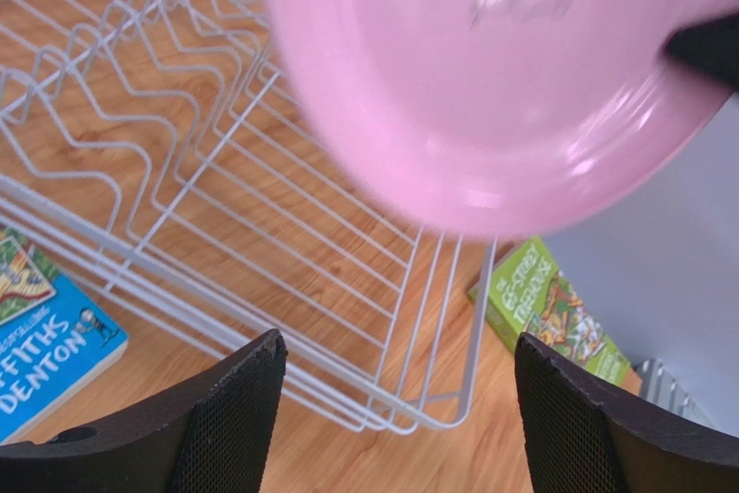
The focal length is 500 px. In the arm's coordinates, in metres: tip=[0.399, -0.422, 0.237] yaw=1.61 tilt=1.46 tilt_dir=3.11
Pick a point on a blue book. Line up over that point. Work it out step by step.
Blue book: at (11, 340)
Where the gripper would land: (203, 473)
Offset right in the picture ≈ -0.117 m
Offset up in the picture ≈ 0.048 m
Picture right, in the arm's axes = (cos(yaw), sin(yaw)) = (cos(1.61), sin(1.61)) = (-0.039, 0.999)
Picture up, in the arm's axes = (-sin(yaw), cos(yaw)) = (-0.999, -0.039)
Move = offset right × picture right + offset up × picture up = -0.117 × (-0.039, 0.999) + 0.048 × (-0.999, -0.039) = (-0.043, -0.119) m
New position = tip + move = (0.399, -0.422) + (-0.043, -0.119) = (0.356, -0.541) m
Distance to move = √((-0.043)² + (-0.119)²) = 0.127 m
Lined up before the move (within 0.02 m)? 0.127 ≥ 0.02, so no
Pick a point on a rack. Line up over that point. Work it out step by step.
Rack: at (101, 118)
Where the gripper would land: (203, 473)
Offset right in the picture ≈ -0.129 m
Offset up in the picture ≈ 0.236 m
Picture right, in the arm's axes = (cos(yaw), sin(yaw)) = (cos(1.61), sin(1.61)) = (-0.039, 0.999)
Picture up, in the arm's axes = (-sin(yaw), cos(yaw)) = (-0.999, -0.039)
Move = offset right × picture right + offset up × picture up = -0.129 × (-0.039, 0.999) + 0.236 × (-0.999, -0.039) = (-0.231, -0.138) m
New position = tip + move = (0.399, -0.422) + (-0.231, -0.138) = (0.168, -0.560) m
Distance to move = √((-0.231)² + (-0.138)²) = 0.269 m
Lined up before the move (within 0.02 m)? 0.269 ≥ 0.02, so no
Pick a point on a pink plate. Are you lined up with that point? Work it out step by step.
Pink plate: at (497, 122)
Where the gripper would land: (203, 473)
Offset right in the picture ≈ 0.034 m
Offset up in the picture ≈ 0.101 m
Picture right, in the arm's axes = (cos(yaw), sin(yaw)) = (cos(1.61), sin(1.61)) = (-0.039, 0.999)
Picture up, in the arm's axes = (-sin(yaw), cos(yaw)) = (-0.999, -0.039)
Move = offset right × picture right + offset up × picture up = 0.034 × (-0.039, 0.999) + 0.101 × (-0.999, -0.039) = (-0.102, 0.030) m
New position = tip + move = (0.399, -0.422) + (-0.102, 0.030) = (0.297, -0.392) m
Distance to move = √((-0.102)² + 0.030²) = 0.106 m
Lined up (within 0.02 m)? 0.106 ≥ 0.02, so no
